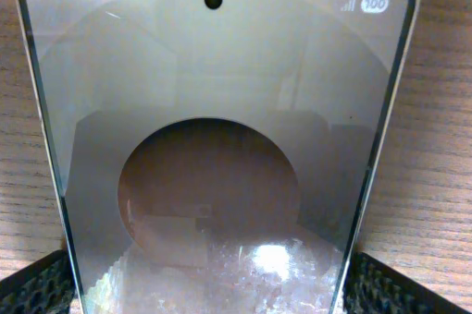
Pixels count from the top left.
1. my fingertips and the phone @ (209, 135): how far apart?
The separation between the fingertips and the phone @ (209, 135) measures 4.7cm.
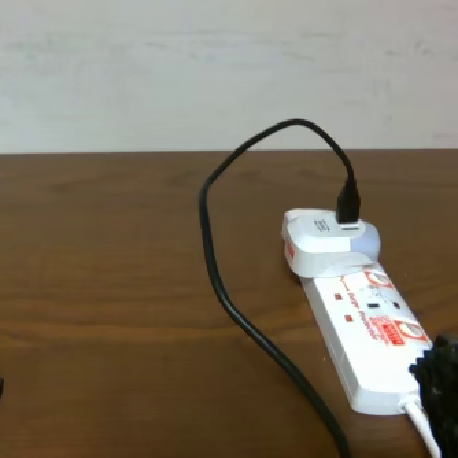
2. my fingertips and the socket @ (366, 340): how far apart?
The separation between the fingertips and the socket @ (366, 340) measures 22.6cm.
